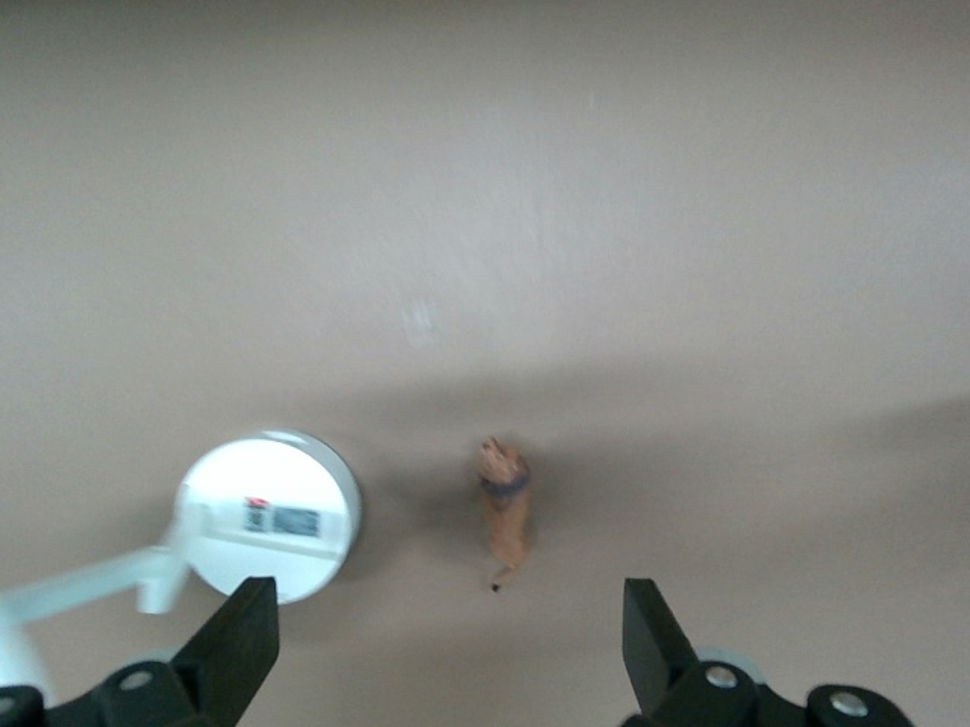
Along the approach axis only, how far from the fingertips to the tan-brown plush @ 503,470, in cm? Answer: about 20.6 centimeters
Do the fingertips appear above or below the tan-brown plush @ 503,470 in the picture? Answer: below
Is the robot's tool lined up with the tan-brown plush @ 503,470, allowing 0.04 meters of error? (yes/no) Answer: yes
